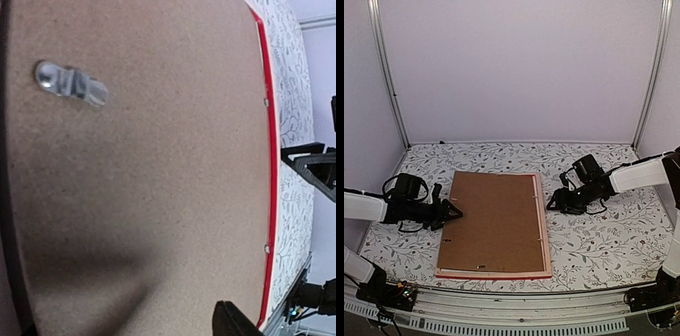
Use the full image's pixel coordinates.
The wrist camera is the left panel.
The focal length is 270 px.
The straight-line distance between the gripper tips and the small metal clip at (71, 82) is 9.6 centimeters.
